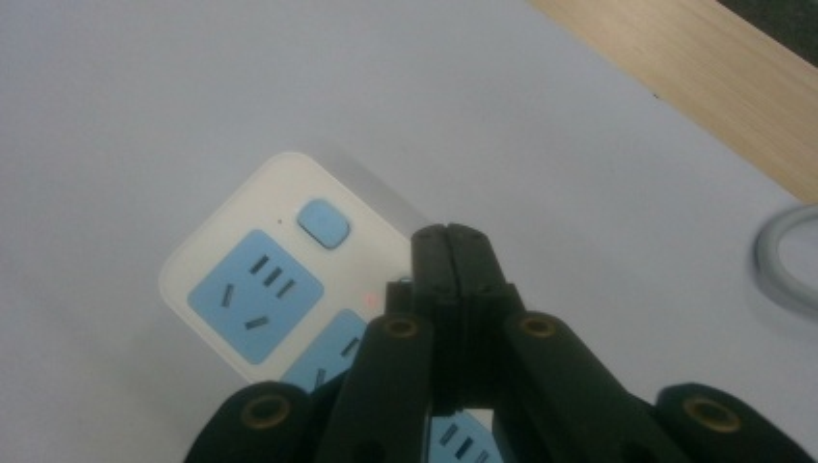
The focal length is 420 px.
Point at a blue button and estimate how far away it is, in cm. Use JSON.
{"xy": [323, 220], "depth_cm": 14.8}
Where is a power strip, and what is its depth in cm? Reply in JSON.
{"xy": [276, 274], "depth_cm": 14.3}
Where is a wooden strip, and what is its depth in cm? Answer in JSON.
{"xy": [739, 83], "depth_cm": 23.3}
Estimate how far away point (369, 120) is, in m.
0.191
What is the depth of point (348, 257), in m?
0.146
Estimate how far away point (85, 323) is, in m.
0.164
